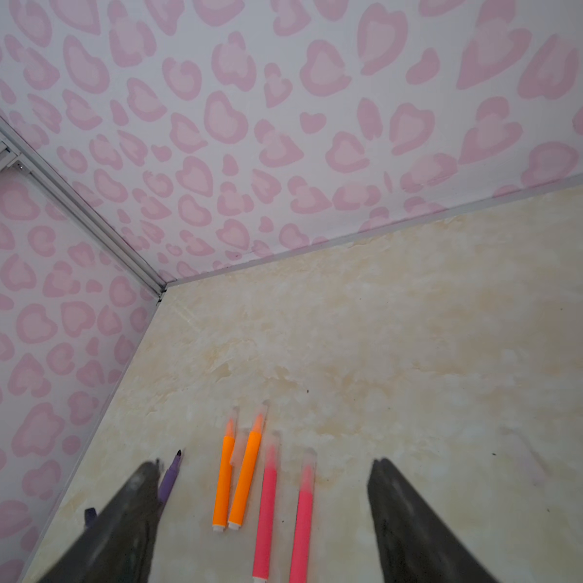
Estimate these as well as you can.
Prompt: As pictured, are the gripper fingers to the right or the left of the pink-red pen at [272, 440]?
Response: left

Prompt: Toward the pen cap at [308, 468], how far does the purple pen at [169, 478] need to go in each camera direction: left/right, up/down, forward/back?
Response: right 0.178 meters, up 0.055 meters, back 0.083 meters

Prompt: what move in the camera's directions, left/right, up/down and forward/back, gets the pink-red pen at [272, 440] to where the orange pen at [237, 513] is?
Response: left 0.041 meters, down 0.060 meters, back 0.039 meters

